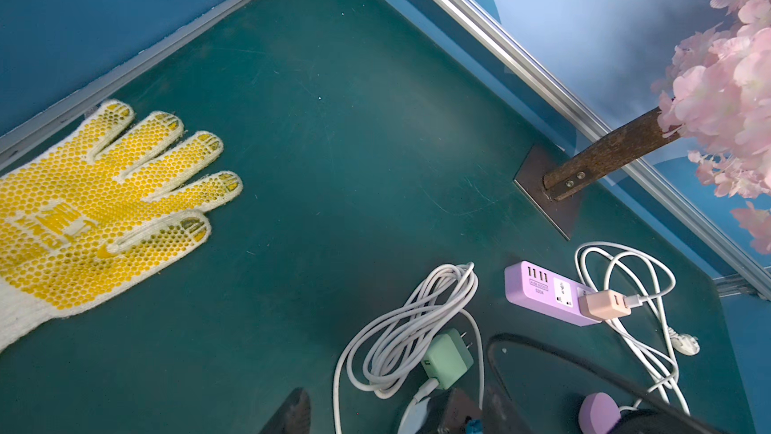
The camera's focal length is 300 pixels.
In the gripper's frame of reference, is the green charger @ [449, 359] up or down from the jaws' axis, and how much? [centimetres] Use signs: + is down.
15.8

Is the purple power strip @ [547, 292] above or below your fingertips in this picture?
above

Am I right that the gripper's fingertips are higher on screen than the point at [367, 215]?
no

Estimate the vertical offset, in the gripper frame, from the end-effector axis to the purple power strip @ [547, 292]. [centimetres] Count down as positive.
16.7

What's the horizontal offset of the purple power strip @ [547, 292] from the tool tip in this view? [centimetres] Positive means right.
19.9

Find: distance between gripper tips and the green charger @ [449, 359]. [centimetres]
22.0

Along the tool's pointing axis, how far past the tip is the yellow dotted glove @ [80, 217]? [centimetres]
14.5

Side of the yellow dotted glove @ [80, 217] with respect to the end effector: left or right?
left

